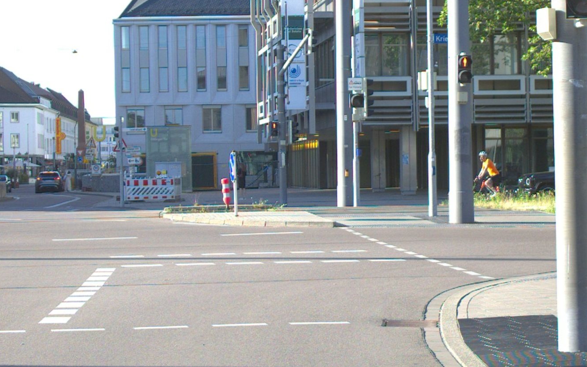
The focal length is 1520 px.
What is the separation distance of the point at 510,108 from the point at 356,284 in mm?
50538

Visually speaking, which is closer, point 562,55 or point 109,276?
point 109,276

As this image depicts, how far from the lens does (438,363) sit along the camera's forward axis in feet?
36.6

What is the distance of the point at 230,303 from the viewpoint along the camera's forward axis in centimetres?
1538

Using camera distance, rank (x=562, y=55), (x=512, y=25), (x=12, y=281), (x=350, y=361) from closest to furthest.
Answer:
(x=350, y=361)
(x=12, y=281)
(x=512, y=25)
(x=562, y=55)

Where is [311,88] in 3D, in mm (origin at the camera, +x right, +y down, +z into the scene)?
(787, -4123, 66877)

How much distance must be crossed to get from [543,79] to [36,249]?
149 ft

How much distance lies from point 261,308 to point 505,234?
12.3m

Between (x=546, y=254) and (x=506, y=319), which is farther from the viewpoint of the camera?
(x=546, y=254)

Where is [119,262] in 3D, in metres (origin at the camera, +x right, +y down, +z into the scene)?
(-2.42, 1.10, 21.18)

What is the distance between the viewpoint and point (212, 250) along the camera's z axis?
2364 centimetres

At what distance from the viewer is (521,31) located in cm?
5978

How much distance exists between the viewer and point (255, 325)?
13.5 m

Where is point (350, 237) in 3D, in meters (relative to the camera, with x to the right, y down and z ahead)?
(0.98, 0.91, 26.10)

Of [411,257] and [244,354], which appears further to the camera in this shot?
[411,257]

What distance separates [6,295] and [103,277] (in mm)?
2429

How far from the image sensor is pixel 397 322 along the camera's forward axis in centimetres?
1377

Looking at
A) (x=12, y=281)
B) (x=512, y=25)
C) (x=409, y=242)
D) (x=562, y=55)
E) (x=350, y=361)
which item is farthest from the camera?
(x=562, y=55)

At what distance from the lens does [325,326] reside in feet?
44.0

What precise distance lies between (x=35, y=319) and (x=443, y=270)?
7.17 m

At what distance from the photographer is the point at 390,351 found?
463 inches

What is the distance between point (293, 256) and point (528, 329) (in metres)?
9.11

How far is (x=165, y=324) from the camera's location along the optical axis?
13.6m
